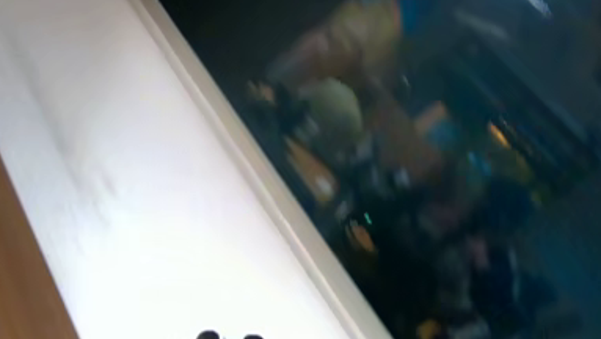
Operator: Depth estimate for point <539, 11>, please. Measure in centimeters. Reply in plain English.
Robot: Point <539, 11> has a depth from the camera of 260.5 centimeters.
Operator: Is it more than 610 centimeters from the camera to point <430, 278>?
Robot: Nope.
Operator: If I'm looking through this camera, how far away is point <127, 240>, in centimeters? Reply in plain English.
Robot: The estimated depth of point <127, 240> from the camera is 73.9 centimeters.
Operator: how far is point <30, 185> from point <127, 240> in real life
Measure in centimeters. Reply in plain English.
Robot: The Euclidean distance from point <127, 240> to point <30, 185> measures 23.4 centimeters.
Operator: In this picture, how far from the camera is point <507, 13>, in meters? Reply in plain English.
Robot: Looking through the camera, point <507, 13> is about 2.639 meters away.
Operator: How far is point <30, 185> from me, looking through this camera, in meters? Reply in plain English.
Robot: In this image, the depth of point <30, 185> is roughly 0.824 meters.
